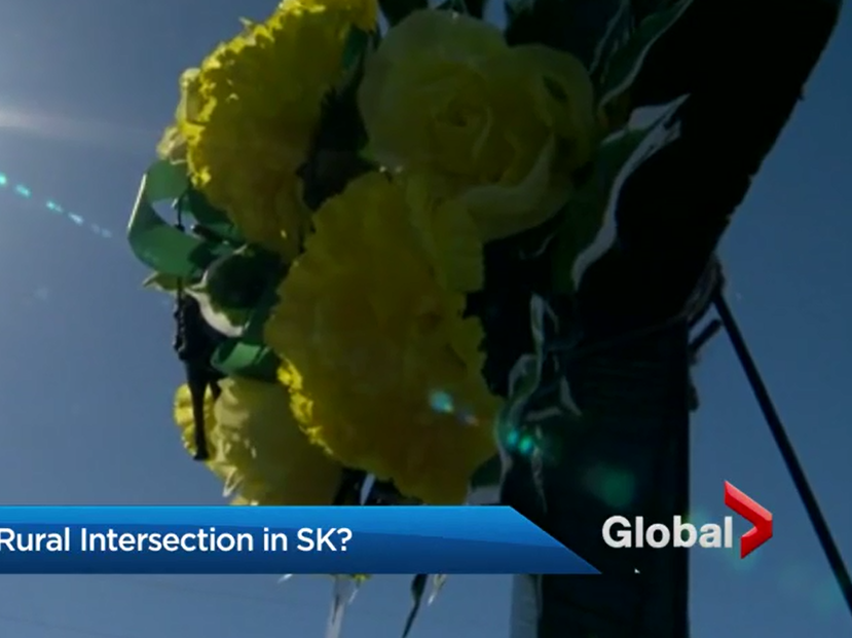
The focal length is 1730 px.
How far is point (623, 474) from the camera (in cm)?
50.3
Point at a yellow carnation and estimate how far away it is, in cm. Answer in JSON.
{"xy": [383, 349], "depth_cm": 50.2}
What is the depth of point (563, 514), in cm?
50.3
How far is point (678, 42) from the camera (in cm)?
47.6
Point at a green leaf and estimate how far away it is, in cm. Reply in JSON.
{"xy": [606, 191], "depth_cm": 48.9}
